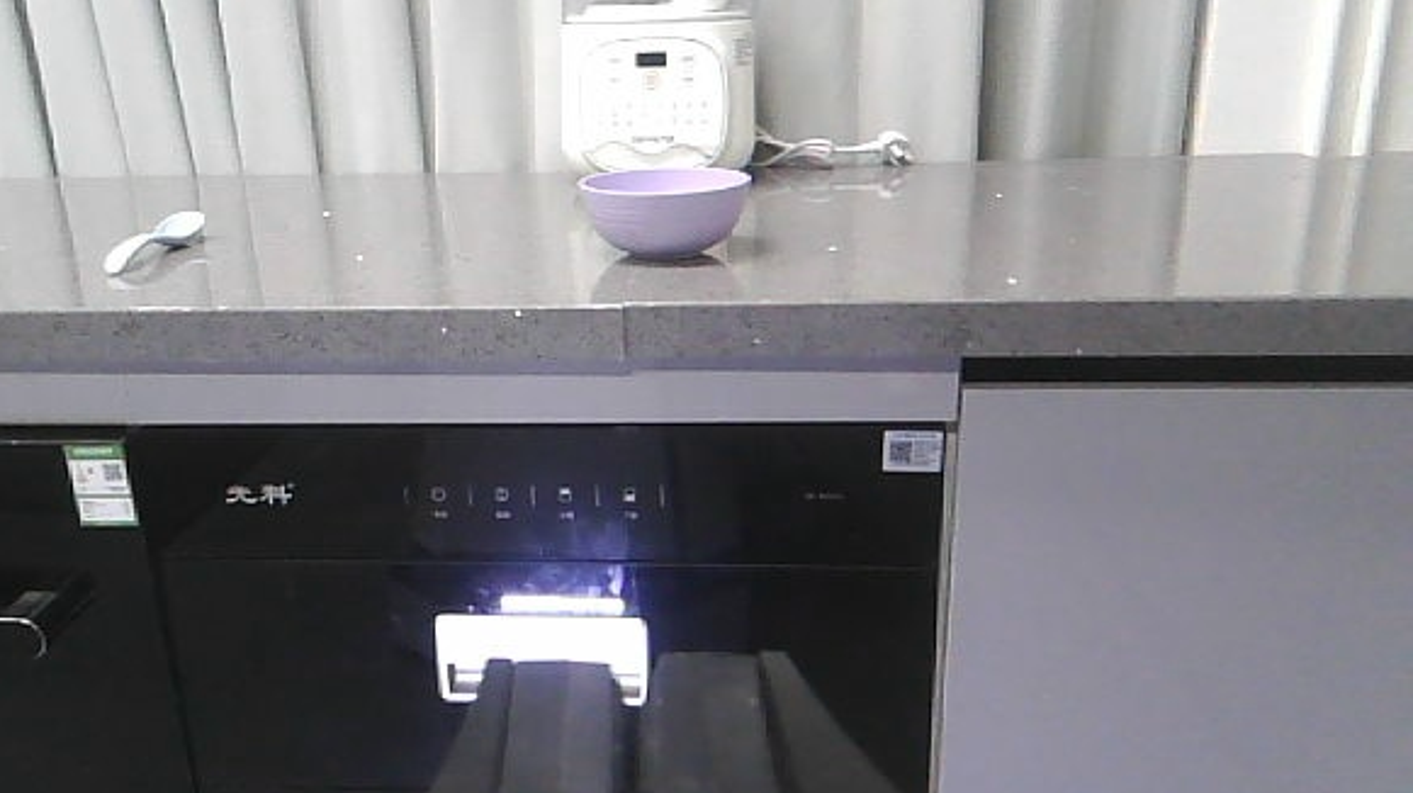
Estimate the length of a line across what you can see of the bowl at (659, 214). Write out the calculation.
True span ≈ 11.3 cm
Edges: (593, 217), (741, 212)
Span in pixels = √((741 − 593)² + (217 − 212)²) = 148 px
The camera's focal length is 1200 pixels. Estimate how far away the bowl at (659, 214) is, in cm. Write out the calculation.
Depth = focal length × true span / span in pixels = 1200 × 11.3 / 148 = 91.6 cm
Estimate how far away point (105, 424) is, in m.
0.900
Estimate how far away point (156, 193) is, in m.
1.355
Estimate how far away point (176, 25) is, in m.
1.418
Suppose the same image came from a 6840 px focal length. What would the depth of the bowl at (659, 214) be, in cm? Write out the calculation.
Depth = focal length × true span / span in pixels = 6840 × 11.3 / 148 = 522.2 cm
